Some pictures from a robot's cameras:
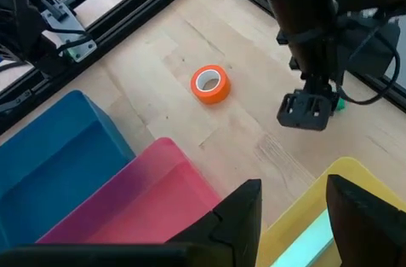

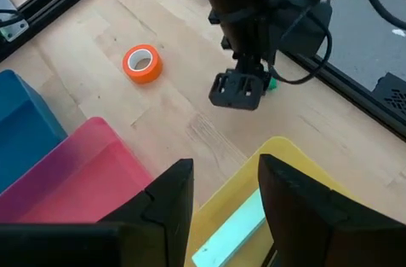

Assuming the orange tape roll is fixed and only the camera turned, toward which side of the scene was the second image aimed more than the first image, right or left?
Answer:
Right.
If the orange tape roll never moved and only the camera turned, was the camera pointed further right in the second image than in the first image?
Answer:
Yes.
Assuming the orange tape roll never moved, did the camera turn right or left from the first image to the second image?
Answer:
Right.
